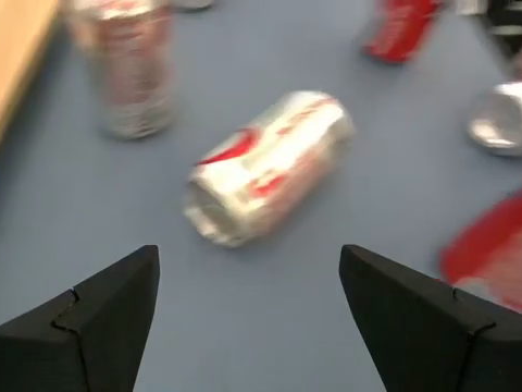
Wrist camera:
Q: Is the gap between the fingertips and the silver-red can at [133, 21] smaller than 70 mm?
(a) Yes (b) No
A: (b) No
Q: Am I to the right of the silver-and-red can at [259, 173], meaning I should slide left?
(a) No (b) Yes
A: (a) No
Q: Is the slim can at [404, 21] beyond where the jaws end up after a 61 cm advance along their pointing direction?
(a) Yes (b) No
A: (b) No
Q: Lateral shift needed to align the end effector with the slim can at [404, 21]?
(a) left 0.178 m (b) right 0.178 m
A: (b) right 0.178 m
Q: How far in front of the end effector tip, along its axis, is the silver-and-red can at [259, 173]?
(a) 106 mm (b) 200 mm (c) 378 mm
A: (a) 106 mm
